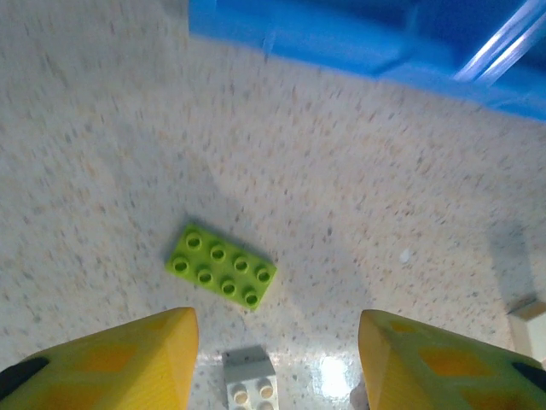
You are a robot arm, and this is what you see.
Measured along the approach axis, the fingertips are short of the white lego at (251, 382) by 0.06 metres.
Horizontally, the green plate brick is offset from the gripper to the left.
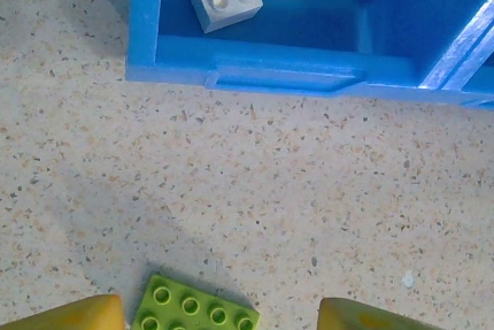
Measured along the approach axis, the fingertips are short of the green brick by 0.10 metres.
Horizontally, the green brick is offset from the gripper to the left.
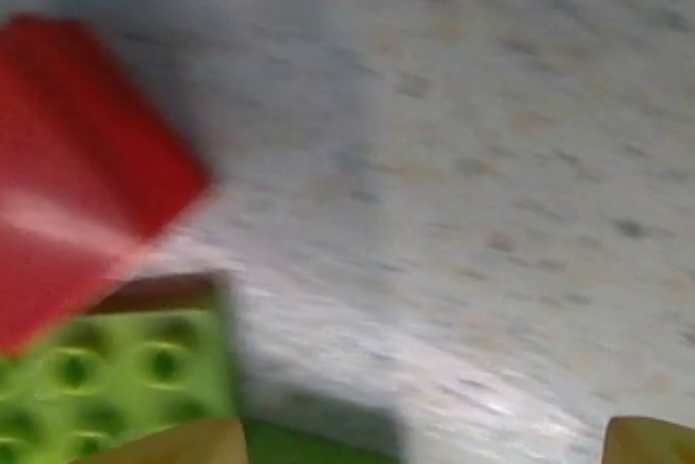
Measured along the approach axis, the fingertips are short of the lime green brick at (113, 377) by 0.05 metres.
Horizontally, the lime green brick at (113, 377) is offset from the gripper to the left.
